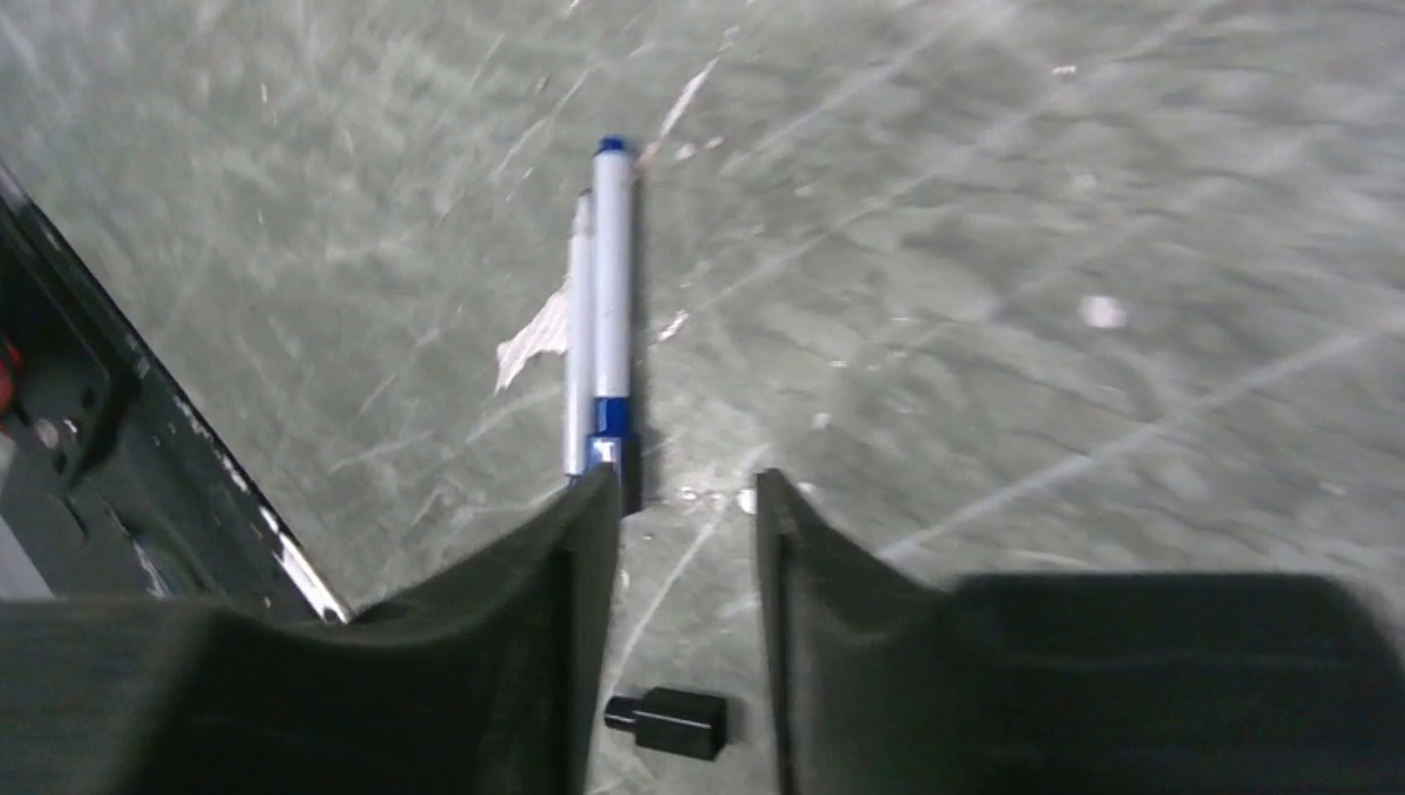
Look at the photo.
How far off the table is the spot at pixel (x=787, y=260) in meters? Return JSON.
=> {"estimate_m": 0.000}
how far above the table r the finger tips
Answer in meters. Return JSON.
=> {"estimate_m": 0.045}
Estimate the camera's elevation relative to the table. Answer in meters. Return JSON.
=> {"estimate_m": 0.179}
